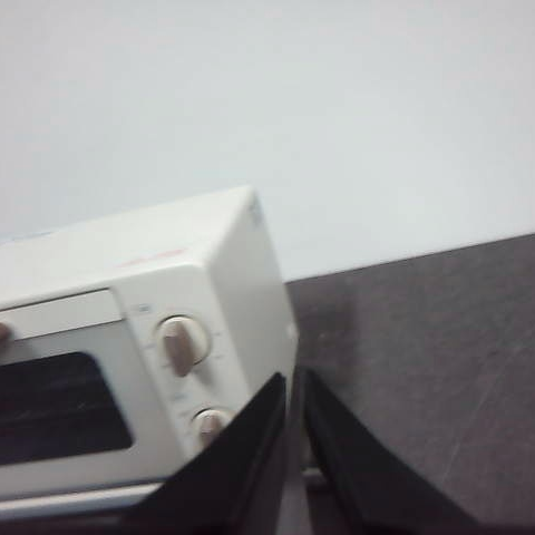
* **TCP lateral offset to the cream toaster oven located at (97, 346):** 13.1 cm to the left
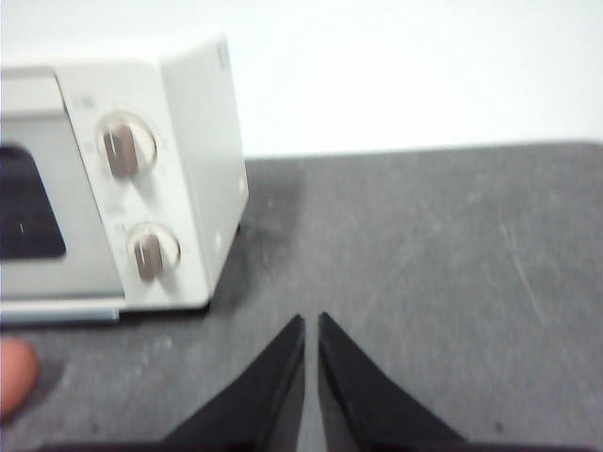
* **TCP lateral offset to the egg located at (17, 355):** 19.4 cm to the left
